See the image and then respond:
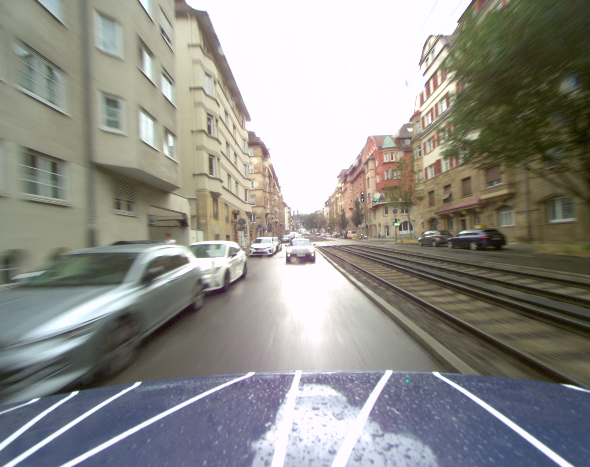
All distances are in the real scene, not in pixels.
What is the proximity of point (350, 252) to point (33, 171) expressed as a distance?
20199 millimetres

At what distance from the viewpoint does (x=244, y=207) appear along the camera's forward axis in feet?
107

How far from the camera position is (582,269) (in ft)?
31.6

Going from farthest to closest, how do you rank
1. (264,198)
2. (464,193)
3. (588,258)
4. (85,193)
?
(264,198), (464,193), (588,258), (85,193)

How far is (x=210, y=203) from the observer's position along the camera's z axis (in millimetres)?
20160

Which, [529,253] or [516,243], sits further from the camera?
[516,243]

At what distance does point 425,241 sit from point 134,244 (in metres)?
23.3

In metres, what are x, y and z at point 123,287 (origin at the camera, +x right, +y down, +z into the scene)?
(-2.21, 0.70, 3.48)

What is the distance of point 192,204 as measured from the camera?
773 inches

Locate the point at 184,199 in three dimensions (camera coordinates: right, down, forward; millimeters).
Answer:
(-6549, -2019, 16001)

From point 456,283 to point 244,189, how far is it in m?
29.3

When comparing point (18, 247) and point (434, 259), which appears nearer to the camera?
point (18, 247)

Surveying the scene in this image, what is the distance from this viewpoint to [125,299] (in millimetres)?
3441

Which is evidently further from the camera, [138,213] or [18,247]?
[138,213]

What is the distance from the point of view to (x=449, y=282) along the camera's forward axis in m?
8.20

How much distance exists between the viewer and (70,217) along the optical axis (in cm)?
801

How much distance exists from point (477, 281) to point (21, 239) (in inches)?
488

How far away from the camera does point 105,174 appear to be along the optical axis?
9.56 metres

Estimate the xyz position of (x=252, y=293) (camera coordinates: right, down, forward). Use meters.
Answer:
(-1.24, 1.74, 7.77)

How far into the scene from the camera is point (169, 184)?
39.7ft

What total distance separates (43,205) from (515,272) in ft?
48.7

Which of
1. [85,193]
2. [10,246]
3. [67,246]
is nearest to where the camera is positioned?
[10,246]

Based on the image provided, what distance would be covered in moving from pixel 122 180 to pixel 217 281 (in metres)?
6.56
